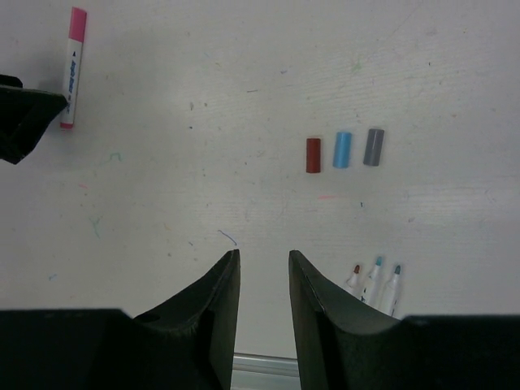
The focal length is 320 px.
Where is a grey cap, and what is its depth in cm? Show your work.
Location: (374, 147)
Endpoints: (370, 166), (377, 128)
Span in the image = √((377 - 370)² + (166 - 128)²) = 39 px
Physical span ≈ 3.1 cm
Distance = focal length · physical span / span in the image = 320 · 3.1 / 39 = 25.4 cm
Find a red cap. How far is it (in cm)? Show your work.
Location: (314, 153)
Endpoints: (313, 138), (313, 173)
Span in the image = 173 - 138 = 35 px
Physical span ≈ 3.0 cm
Distance = focal length · physical span / span in the image = 320 · 3.0 / 35 = 27.4 cm
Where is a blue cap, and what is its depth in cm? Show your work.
Location: (343, 149)
Endpoints: (340, 168), (345, 132)
Span in the image = √((345 - 340)² + (168 - 132)²) = 36 px
Physical span ≈ 3.1 cm
Distance = focal length · physical span / span in the image = 320 · 3.1 / 36 = 27.6 cm
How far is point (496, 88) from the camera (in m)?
0.239
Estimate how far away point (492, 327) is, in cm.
3.3
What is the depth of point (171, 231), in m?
0.345
